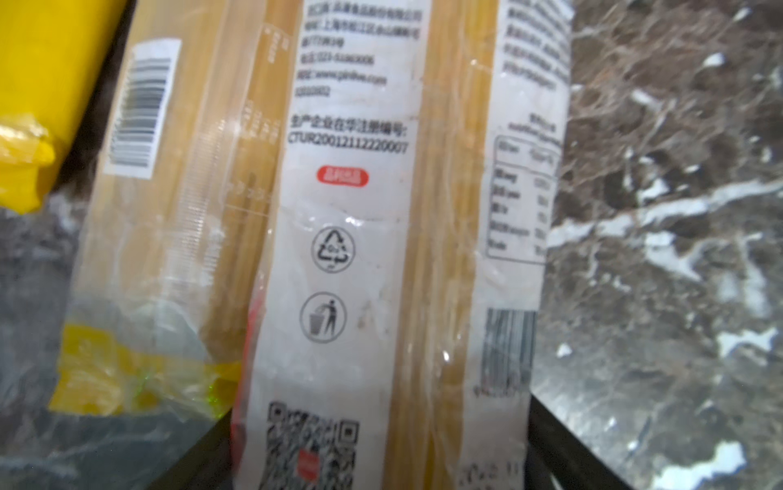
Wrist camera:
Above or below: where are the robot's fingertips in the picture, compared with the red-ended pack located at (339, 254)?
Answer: Below.
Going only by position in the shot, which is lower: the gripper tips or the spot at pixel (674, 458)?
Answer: The spot at pixel (674, 458).
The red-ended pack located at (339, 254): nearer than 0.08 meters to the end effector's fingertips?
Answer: Yes.
